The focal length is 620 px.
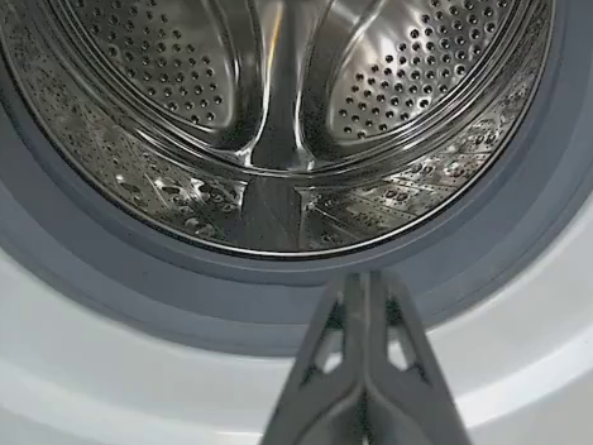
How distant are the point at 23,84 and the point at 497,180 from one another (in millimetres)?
285

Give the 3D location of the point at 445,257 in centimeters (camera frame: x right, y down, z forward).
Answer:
(8.9, 2.2, 36.7)

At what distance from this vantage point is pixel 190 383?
1.305 feet

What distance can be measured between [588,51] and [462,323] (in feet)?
0.57

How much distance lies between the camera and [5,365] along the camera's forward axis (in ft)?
1.27

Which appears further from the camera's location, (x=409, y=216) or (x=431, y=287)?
(x=409, y=216)

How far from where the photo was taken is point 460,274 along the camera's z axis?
345 millimetres

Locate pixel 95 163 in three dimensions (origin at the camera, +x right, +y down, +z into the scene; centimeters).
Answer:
(-13.5, -3.8, 43.4)

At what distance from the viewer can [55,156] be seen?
0.40 meters

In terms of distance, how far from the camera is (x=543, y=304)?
35.5 cm

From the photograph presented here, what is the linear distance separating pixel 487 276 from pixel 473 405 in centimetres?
10.5

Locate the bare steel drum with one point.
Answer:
(272, 43)

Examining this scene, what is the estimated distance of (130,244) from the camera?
40.6 centimetres

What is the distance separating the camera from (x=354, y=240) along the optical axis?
444 millimetres

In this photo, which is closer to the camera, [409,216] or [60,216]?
[60,216]

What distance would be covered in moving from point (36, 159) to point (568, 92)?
0.29 meters

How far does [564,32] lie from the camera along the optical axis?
29.6 cm
